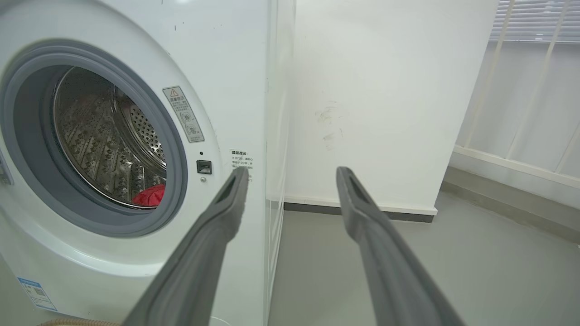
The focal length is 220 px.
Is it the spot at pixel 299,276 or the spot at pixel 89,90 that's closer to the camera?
The spot at pixel 89,90
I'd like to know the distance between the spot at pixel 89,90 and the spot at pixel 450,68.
45.4 in
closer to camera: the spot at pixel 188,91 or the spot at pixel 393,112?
The spot at pixel 188,91
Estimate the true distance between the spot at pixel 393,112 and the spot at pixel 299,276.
27.4 in
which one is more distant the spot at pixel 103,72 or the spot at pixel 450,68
The spot at pixel 450,68
